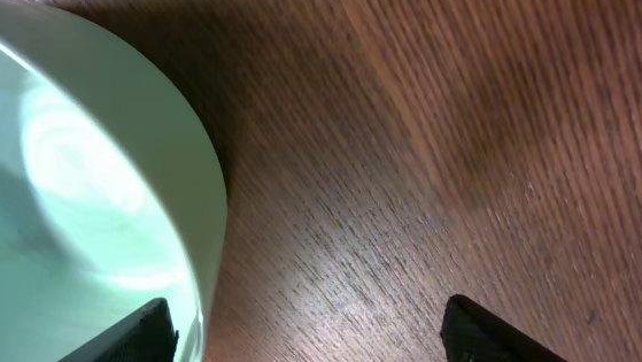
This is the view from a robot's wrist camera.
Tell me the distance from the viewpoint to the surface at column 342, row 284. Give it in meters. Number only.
0.127
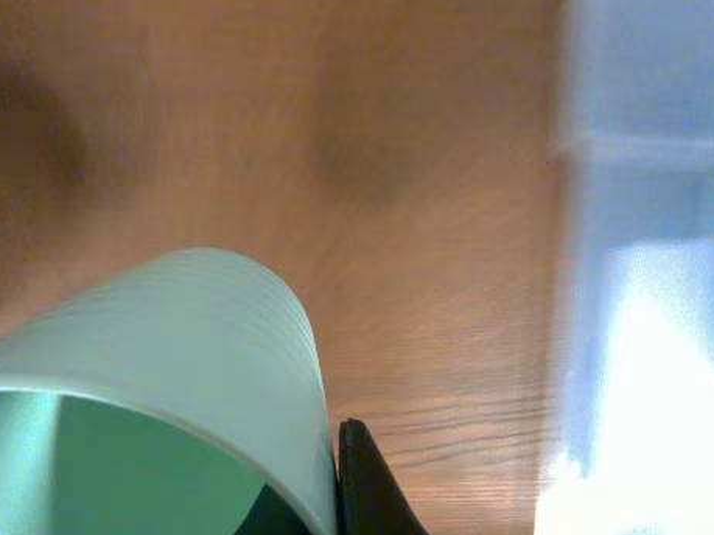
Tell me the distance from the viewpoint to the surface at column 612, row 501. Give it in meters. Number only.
0.248
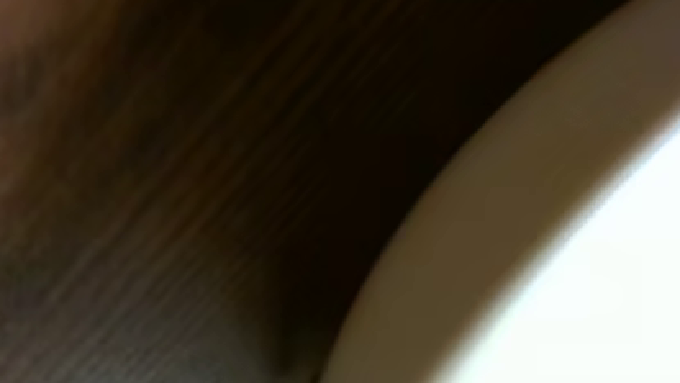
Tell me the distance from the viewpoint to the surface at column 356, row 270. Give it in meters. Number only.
0.093
